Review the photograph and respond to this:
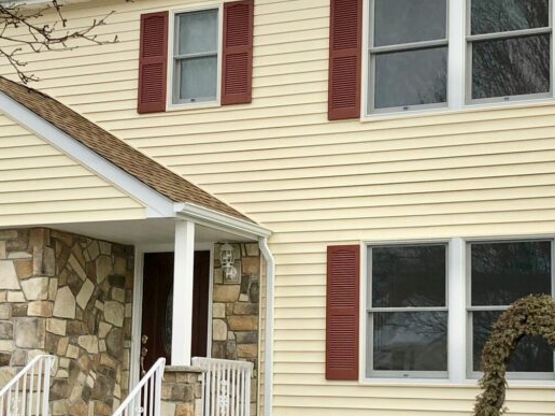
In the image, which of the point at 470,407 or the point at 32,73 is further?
the point at 32,73

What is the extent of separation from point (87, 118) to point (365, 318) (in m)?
3.89

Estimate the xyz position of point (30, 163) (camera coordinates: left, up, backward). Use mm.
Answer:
(2330, 415, -10381)

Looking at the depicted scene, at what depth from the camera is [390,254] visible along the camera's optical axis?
10.6 meters

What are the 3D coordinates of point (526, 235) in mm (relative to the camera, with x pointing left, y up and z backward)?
(-2256, -254, -9977)

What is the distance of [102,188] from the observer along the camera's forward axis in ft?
32.9

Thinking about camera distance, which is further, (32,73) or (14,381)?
(32,73)

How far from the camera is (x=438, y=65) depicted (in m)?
10.7

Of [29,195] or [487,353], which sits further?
[29,195]

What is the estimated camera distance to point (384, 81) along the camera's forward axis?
10.9 metres

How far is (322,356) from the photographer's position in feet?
34.7

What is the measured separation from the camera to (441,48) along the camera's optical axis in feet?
34.9

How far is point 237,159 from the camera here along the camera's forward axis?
11.3 meters

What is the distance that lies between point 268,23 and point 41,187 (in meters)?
2.92

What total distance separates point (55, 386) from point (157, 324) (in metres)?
1.54

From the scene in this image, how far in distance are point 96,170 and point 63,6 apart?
9.68 ft

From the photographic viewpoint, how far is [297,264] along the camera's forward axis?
425 inches

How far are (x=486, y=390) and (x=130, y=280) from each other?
4590 mm

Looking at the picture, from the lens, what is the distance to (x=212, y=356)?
10.9m

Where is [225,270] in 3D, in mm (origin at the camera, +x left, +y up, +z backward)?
(525, -628, -11035)

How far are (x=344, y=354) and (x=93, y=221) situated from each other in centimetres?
268
